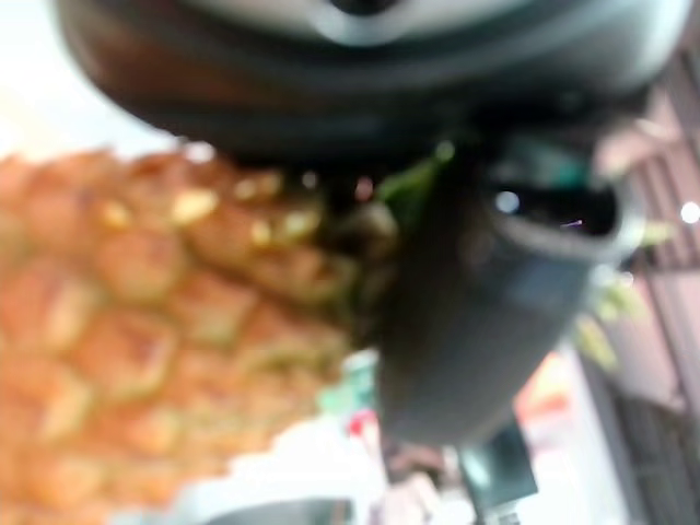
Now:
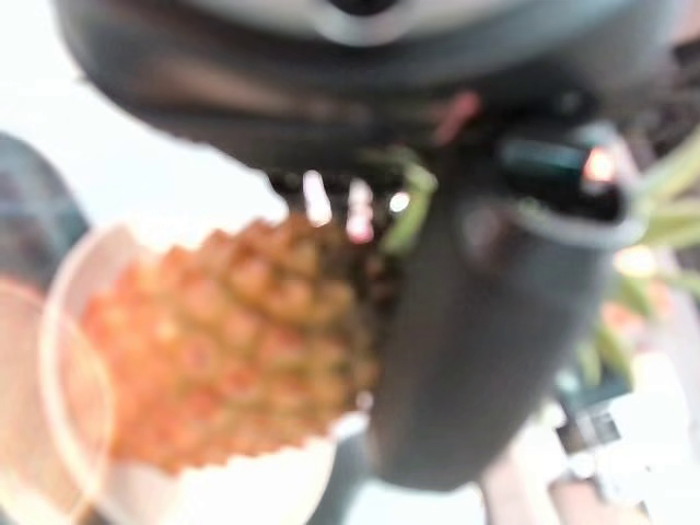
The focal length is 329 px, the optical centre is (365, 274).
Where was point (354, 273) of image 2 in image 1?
moved
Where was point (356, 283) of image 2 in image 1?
moved
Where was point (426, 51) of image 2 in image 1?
on the gripper
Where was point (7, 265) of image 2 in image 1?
out of view
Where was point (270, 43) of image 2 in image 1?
on the gripper
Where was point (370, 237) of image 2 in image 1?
moved
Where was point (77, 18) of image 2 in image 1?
on the gripper
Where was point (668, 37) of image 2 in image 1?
on the gripper
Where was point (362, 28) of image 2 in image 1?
moved
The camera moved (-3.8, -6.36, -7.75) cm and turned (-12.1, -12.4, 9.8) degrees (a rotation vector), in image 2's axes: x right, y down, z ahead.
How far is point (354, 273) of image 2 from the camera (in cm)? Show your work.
Same point in image 1: it moved, so can't triangulate
Depth ≈ 9.6 cm
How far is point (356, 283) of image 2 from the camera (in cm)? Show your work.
Same point in image 1: it moved, so can't triangulate
Depth ≈ 9.5 cm
